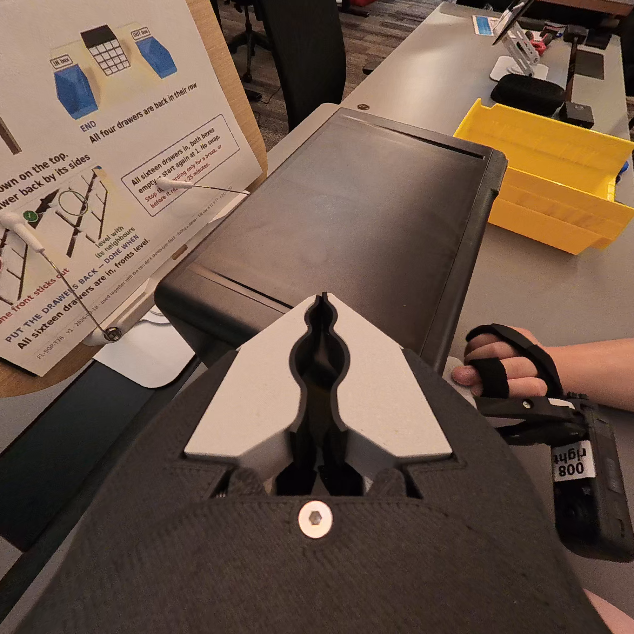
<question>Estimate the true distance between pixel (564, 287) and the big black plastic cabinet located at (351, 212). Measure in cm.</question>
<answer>45.0</answer>
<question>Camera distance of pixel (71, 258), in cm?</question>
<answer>20.9</answer>
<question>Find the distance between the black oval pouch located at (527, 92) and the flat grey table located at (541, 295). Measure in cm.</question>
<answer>73.5</answer>
